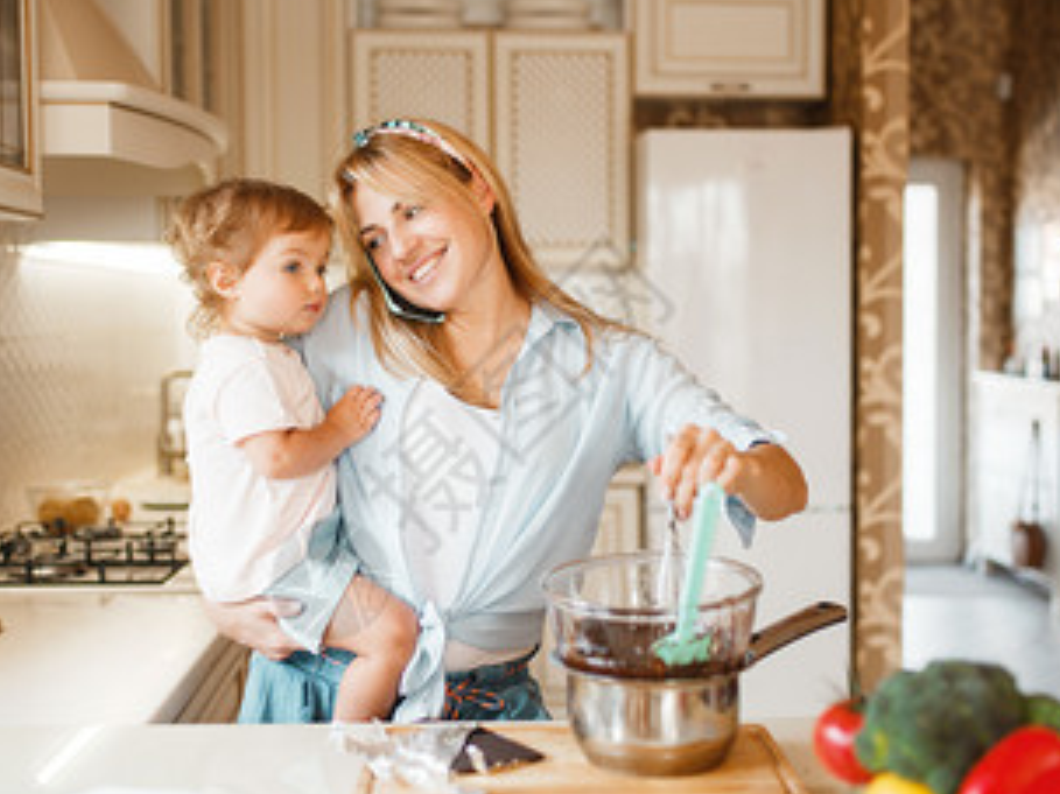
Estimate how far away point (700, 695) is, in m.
1.16
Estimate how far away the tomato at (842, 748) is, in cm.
91.7
